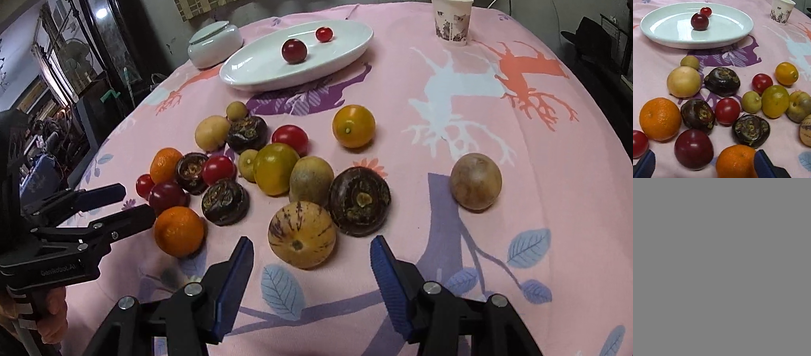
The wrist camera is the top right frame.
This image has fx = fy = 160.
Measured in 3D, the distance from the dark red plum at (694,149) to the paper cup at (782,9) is 443 mm.
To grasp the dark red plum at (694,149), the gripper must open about 37 mm.
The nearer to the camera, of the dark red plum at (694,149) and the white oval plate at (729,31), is the dark red plum.
